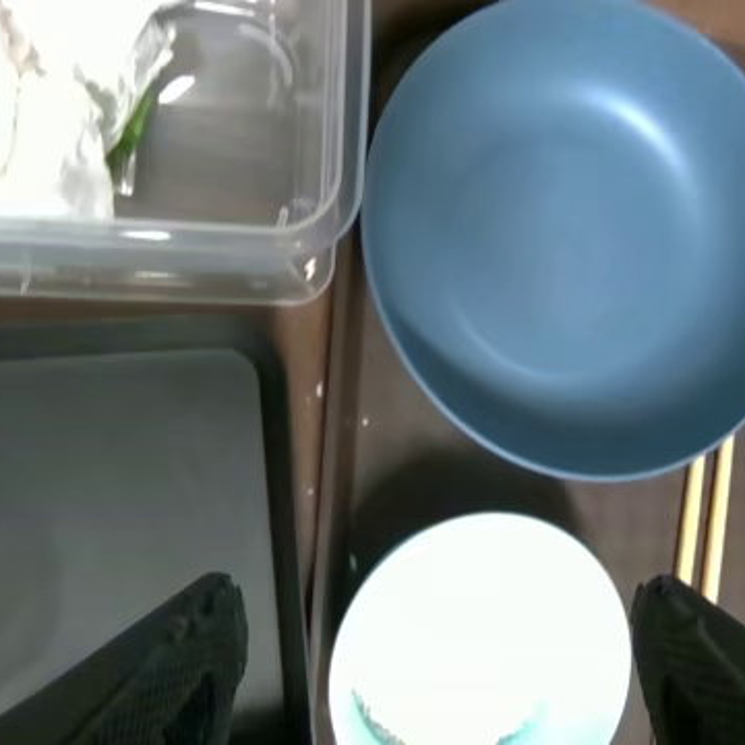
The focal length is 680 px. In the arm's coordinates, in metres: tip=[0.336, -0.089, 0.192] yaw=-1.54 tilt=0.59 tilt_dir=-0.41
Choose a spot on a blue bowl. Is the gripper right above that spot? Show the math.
Blue bowl: at (586, 214)
Where the gripper would land: (307, 483)
Offset right in the picture ≈ 0.128 m
Offset up in the picture ≈ 0.126 m
Picture right, in the arm's axes = (cos(yaw), sin(yaw)) = (cos(-1.54), sin(-1.54)) = (0.031, -1.000)
Picture up, in the arm's axes = (-sin(yaw), cos(yaw)) = (1.000, 0.031)
Move = offset right × picture right + offset up × picture up = 0.128 × (0.031, -1.000) + 0.126 × (1.000, 0.031) = (0.130, -0.124) m
New position = tip + move = (0.336, -0.089) + (0.130, -0.124) = (0.466, -0.213) m
Distance to move = √(0.130² + (-0.124)²) = 0.180 m
Lined up (within 0.02 m)? 0.180 ≥ 0.02, so no
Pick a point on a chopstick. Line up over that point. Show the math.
Chopstick: at (719, 493)
Where the gripper would land: (307, 483)
Offset right in the picture ≈ 0.202 m
Offset up in the picture ≈ -0.008 m
Picture right, in the arm's axes = (cos(yaw), sin(yaw)) = (cos(-1.54), sin(-1.54)) = (0.031, -1.000)
Picture up, in the arm's axes = (-sin(yaw), cos(yaw)) = (1.000, 0.031)
Move = offset right × picture right + offset up × picture up = 0.202 × (0.031, -1.000) + (-0.008) × (1.000, 0.031) = (-0.002, -0.202) m
New position = tip + move = (0.336, -0.089) + (-0.002, -0.202) = (0.334, -0.291) m
Distance to move = √((-0.002)² + (-0.202)²) = 0.202 m
Lined up before moving (within 0.02 m)? 0.202 ≥ 0.02, so no
